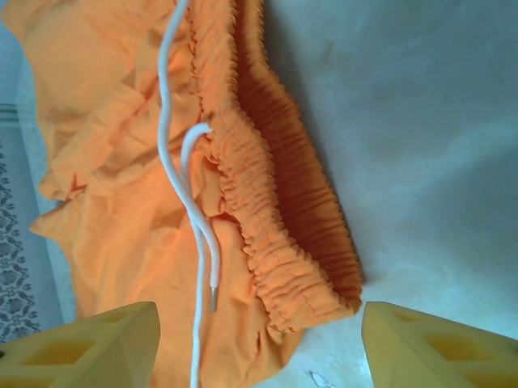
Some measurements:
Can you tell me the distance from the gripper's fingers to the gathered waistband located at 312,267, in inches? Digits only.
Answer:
1.4
